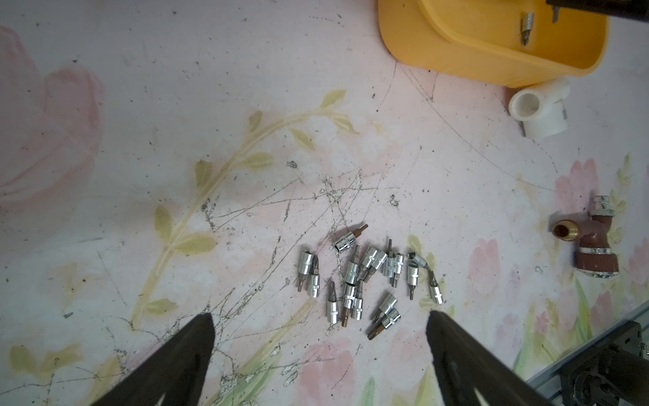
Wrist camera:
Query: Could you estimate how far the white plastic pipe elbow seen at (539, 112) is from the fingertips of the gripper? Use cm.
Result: 32.2 cm.
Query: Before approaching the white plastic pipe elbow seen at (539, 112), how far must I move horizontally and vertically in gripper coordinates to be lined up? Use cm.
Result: Right by 24.4 cm and up by 5.3 cm.
